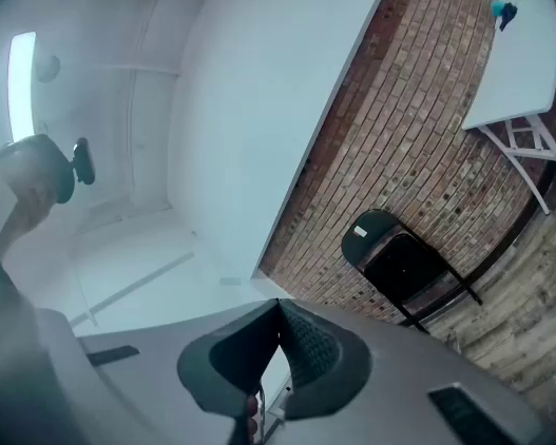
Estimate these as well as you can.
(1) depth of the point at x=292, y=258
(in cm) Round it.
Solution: 135 cm.
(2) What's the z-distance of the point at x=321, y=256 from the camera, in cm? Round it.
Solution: 118 cm.
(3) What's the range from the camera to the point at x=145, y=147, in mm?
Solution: 1356 mm.
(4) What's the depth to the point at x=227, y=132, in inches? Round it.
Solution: 42 in.
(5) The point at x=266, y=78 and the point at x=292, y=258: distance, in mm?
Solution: 1334 mm.
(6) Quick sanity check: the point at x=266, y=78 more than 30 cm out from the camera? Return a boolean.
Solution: True
